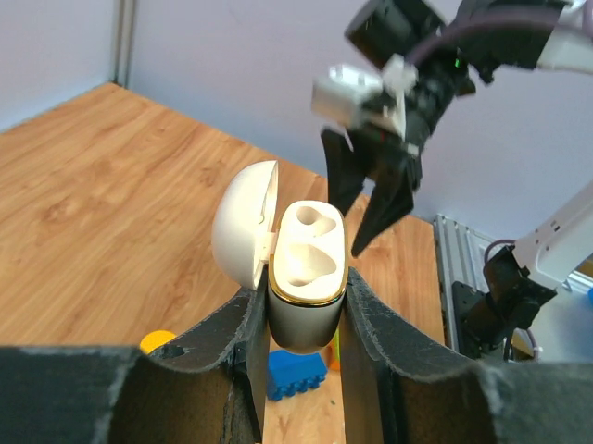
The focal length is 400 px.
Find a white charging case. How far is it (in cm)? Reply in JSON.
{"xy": [299, 245], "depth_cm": 11.8}
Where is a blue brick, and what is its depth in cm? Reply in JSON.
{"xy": [296, 370], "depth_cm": 42.3}
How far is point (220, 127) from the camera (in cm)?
84.9
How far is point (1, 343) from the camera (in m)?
0.37
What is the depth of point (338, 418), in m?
0.43
